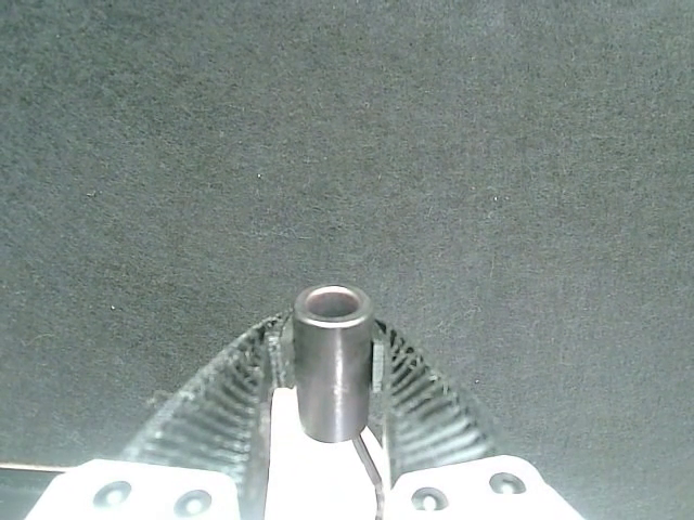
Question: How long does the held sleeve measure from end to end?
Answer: 4.1 cm

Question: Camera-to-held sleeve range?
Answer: 12.0 cm

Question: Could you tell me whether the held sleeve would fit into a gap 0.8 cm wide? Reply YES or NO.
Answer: NO

